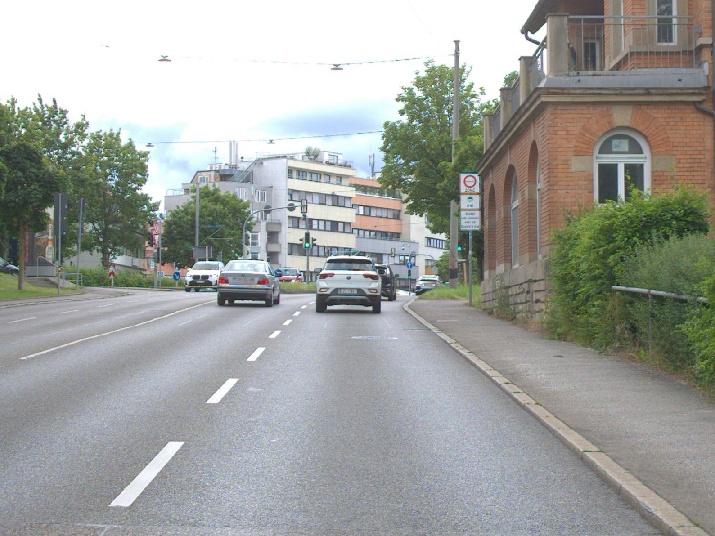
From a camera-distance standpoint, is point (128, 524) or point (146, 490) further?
point (146, 490)

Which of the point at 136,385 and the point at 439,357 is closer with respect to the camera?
the point at 136,385

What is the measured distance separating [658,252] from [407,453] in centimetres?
981

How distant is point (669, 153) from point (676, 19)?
15.8 feet

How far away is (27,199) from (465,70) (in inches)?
953

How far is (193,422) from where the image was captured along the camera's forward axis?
13.5m

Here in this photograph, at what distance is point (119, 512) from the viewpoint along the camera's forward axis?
351 inches

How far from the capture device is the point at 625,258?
2211cm

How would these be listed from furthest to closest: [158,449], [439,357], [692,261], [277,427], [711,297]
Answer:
1. [439,357]
2. [692,261]
3. [711,297]
4. [277,427]
5. [158,449]

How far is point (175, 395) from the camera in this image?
16.0 metres

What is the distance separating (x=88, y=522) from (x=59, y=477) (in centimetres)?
176

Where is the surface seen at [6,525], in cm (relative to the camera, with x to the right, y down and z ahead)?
(-192, 140, 846)

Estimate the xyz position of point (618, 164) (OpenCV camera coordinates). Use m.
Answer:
(4.86, -1.91, 28.69)

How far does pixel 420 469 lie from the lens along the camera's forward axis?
10.9 m

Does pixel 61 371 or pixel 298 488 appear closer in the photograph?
pixel 298 488

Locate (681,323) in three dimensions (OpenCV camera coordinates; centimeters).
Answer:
(375, 65, 1785)

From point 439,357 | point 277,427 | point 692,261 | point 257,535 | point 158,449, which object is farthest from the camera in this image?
point 439,357

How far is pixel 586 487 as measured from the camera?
33.5 ft

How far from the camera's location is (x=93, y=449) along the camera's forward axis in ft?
38.0

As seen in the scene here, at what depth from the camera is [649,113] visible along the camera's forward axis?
28546 mm

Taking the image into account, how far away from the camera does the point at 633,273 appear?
2163cm

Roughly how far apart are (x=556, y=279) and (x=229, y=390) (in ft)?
42.6

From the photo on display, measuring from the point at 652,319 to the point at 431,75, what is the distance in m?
57.7
